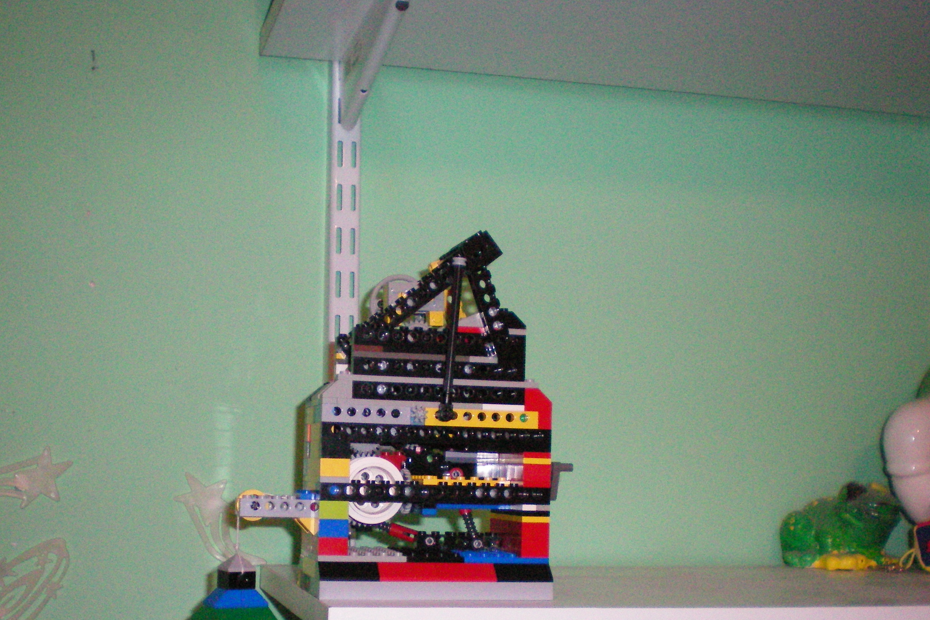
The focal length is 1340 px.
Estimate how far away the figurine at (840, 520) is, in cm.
101.6
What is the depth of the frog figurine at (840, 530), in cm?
101.6
